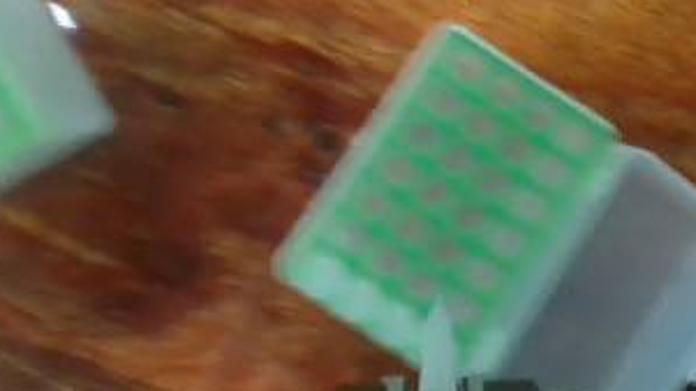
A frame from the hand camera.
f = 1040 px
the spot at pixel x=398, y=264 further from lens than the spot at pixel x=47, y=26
No
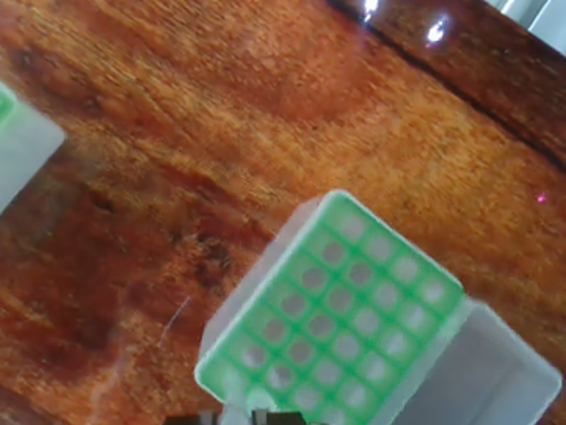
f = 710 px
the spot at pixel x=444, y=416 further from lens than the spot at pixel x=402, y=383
Yes
